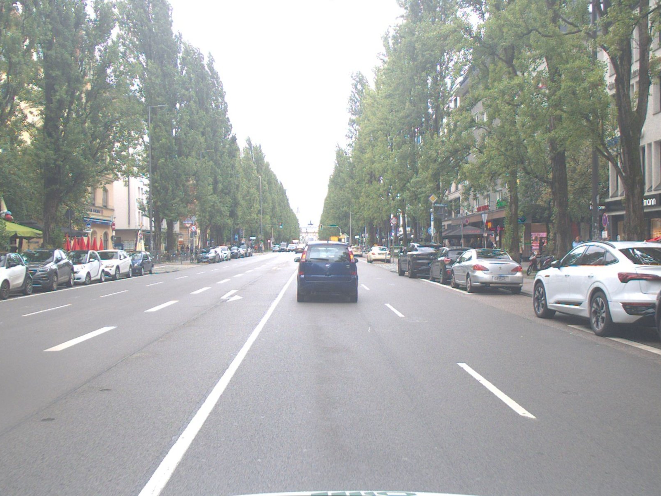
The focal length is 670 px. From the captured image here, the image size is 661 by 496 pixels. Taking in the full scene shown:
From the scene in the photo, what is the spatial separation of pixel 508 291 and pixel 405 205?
1578 inches

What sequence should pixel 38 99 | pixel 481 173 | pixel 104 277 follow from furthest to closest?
pixel 38 99, pixel 481 173, pixel 104 277

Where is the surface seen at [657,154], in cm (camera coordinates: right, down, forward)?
(1708, -463, 3485)

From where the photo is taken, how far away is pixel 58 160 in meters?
39.2

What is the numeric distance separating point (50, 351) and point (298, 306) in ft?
25.3

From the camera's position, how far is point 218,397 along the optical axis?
22.2ft

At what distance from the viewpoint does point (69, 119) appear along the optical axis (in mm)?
40093

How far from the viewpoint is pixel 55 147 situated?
38.8m

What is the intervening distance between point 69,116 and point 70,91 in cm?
174

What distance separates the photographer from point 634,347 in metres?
10.3

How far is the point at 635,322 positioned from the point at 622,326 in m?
0.39

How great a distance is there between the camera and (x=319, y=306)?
55.3 feet

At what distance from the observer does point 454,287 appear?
24615 mm

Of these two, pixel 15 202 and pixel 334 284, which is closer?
pixel 334 284

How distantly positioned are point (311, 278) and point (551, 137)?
14370 mm

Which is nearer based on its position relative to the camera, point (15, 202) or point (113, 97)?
point (113, 97)

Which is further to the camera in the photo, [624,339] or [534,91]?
[534,91]

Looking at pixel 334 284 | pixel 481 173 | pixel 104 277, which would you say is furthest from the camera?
pixel 481 173

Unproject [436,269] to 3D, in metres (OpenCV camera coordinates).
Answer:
(4.59, 0.90, 28.97)

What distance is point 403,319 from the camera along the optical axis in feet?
45.8

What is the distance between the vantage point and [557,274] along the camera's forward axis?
1373 centimetres

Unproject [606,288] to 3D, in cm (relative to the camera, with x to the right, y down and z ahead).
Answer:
(476, 67, 1152)

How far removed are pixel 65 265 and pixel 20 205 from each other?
2696 cm
